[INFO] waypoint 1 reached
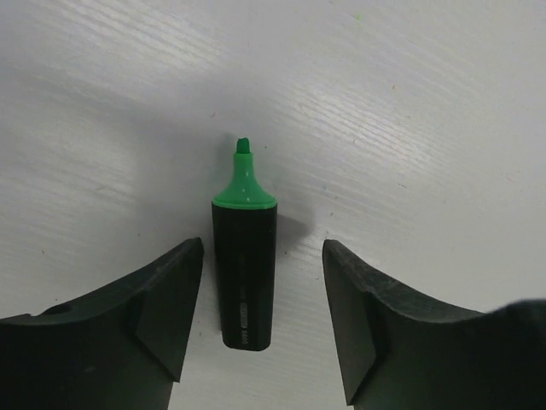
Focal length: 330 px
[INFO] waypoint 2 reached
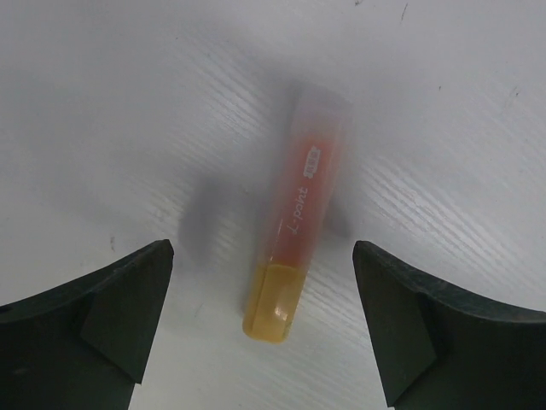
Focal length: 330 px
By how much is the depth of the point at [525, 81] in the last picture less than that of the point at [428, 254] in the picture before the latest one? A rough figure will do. 5 centimetres
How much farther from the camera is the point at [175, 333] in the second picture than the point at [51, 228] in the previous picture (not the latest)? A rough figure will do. 4 centimetres
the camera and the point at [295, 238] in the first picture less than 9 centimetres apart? no
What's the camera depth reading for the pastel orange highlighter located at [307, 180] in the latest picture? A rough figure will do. 14 centimetres
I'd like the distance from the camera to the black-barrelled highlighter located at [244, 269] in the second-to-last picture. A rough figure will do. 14 centimetres
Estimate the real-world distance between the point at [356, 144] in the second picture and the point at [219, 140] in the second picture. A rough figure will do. 6 centimetres
